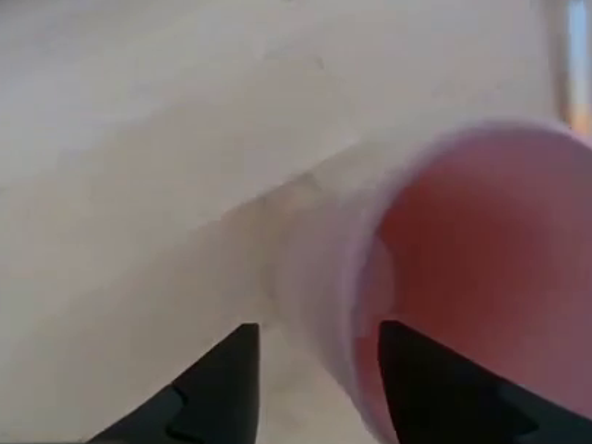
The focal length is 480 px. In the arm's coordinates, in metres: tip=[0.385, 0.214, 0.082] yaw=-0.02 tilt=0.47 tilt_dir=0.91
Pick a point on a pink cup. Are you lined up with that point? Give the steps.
Pink cup: at (493, 250)
Spot straight below the gripper: (234, 306)
Offset right in the image ≈ 0.065 m
Offset up in the image ≈ 0.021 m
Image right, in the arm's axes = (cos(yaw), sin(yaw)) = (cos(-0.02), sin(-0.02)) = (1.000, -0.020)
Image up, in the arm's axes = (-sin(yaw), cos(yaw)) = (0.020, 1.000)
Move = offset right × image right + offset up × image up = 0.065 × (1.000, -0.020) + 0.021 × (0.020, 1.000) = (0.065, 0.020) m
Target = tip + move = (0.385, 0.214) + (0.065, 0.020) = (0.450, 0.234) m
Distance to move = √(0.065² + 0.020²) = 0.068 m
Lined up (within 0.02 m)? 0.068 ≥ 0.02, so no
